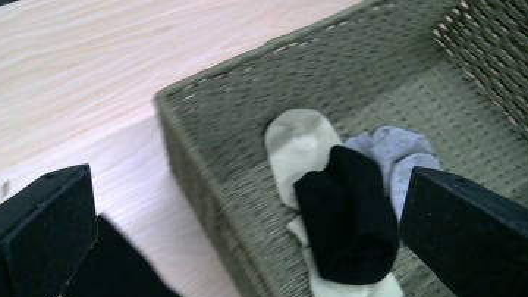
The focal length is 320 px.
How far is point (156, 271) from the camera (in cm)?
28.5
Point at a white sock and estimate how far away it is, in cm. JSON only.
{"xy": [302, 137], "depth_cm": 33.2}
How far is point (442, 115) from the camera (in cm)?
36.8
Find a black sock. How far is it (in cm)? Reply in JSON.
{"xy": [349, 221], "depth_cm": 25.5}
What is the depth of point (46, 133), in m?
0.32
